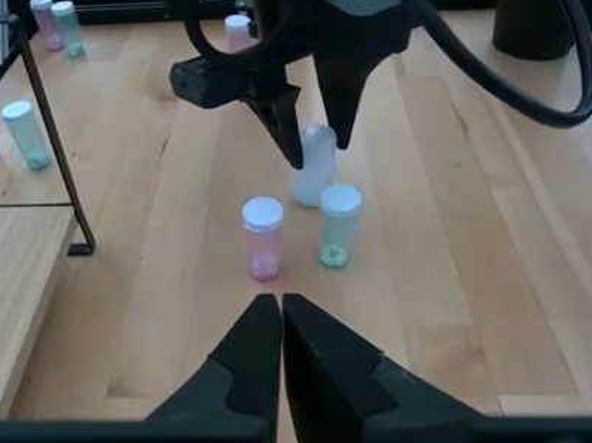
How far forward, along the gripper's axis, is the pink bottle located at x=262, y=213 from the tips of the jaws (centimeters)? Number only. 20.5
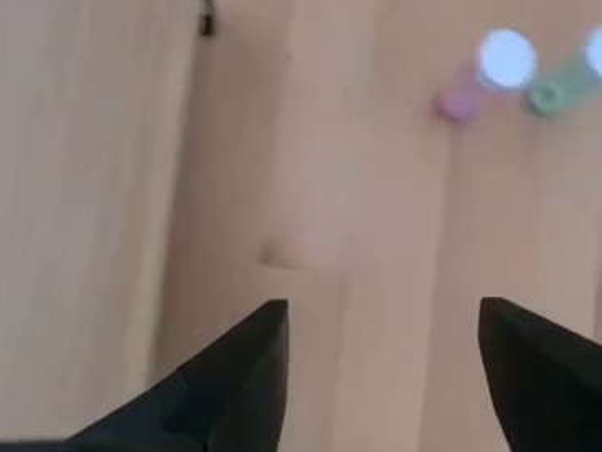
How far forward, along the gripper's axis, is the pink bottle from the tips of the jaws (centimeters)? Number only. 15.3
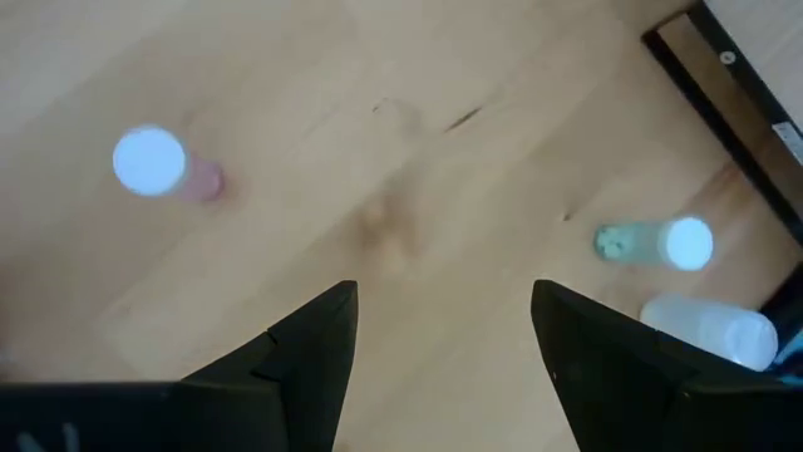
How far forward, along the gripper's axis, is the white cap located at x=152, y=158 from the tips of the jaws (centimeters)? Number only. 6.3
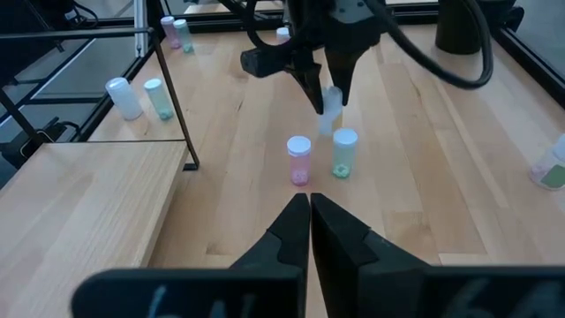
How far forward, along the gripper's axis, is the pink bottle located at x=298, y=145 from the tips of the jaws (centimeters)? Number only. 20.5
